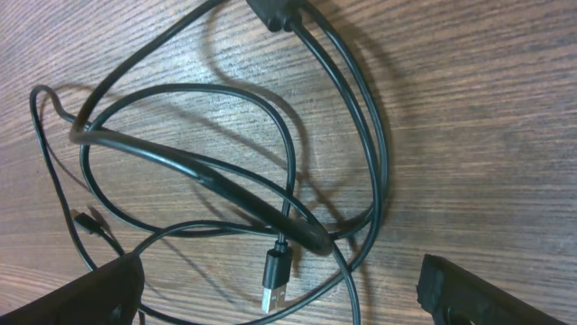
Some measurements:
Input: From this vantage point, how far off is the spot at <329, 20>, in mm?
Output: 104 millimeters
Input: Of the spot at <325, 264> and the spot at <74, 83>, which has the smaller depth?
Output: The spot at <325, 264>
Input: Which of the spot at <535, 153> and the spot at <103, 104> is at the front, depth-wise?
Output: The spot at <535, 153>
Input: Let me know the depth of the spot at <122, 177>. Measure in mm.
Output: 182 millimeters
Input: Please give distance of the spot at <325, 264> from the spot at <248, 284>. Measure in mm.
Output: 51 millimeters
